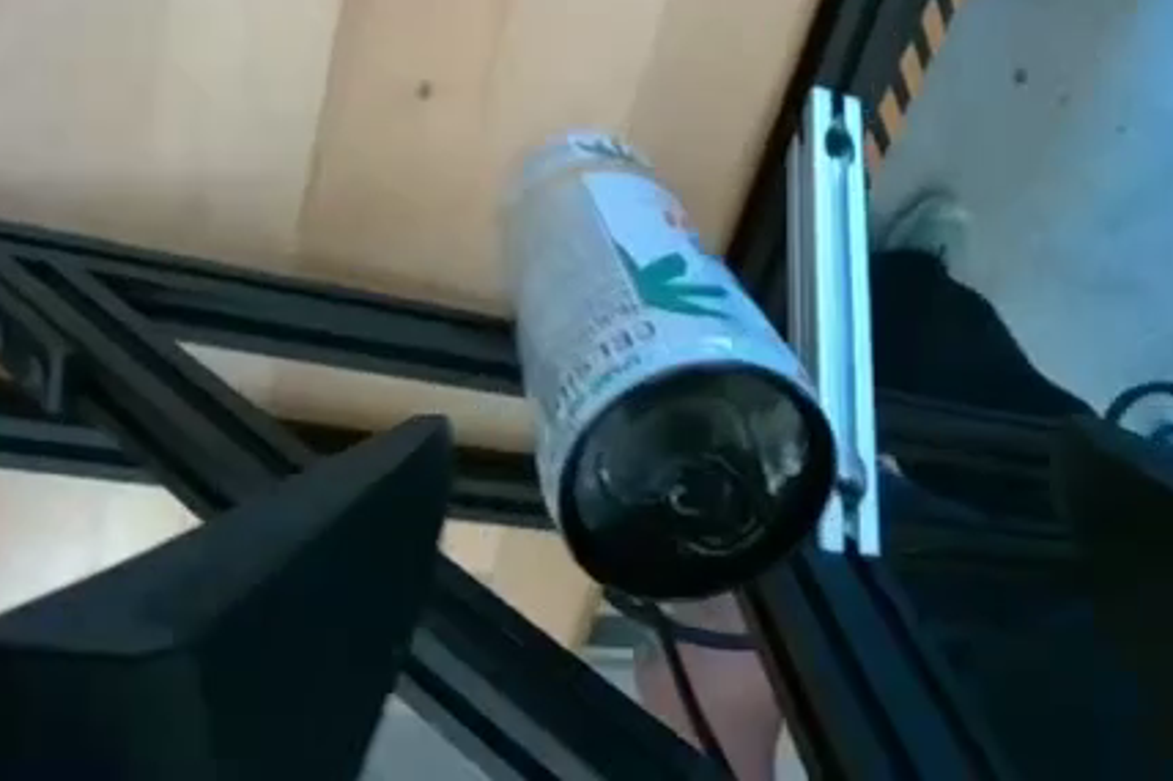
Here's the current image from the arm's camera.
[INFO] the can seen at (x=689, y=456) grasp width: 51mm
[INFO] estimated depth of the can seen at (x=689, y=456): 183mm
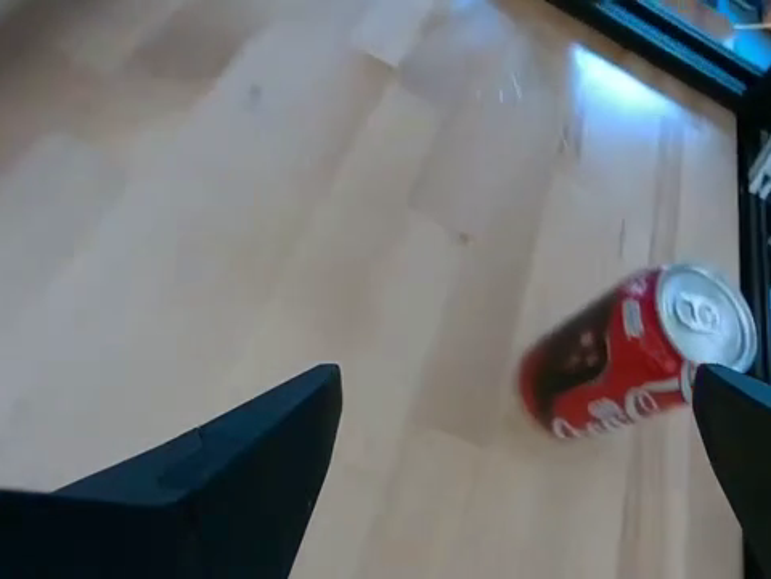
[INFO] estimated depth of the can seen at (x=607, y=370): 240mm
